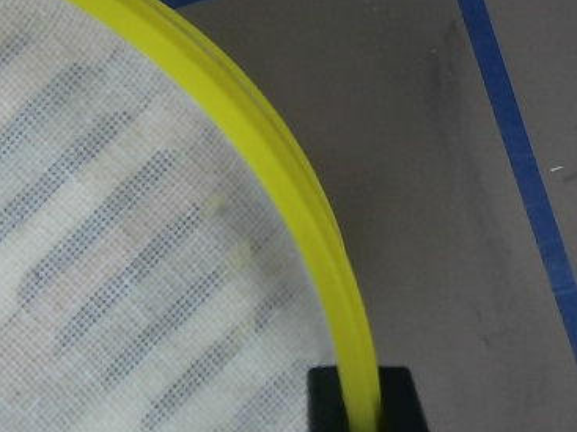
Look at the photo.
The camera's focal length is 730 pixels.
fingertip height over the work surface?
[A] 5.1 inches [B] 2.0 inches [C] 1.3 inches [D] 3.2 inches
[A] 5.1 inches
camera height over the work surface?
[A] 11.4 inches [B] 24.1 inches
[A] 11.4 inches
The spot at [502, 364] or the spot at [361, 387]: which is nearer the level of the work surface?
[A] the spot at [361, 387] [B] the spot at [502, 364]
[B] the spot at [502, 364]
